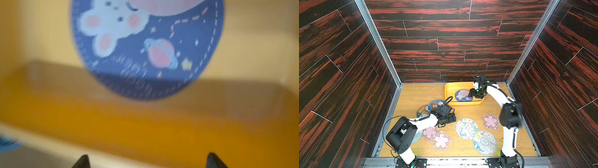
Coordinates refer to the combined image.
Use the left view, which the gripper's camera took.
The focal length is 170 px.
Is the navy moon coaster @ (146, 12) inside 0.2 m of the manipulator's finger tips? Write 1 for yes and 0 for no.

1

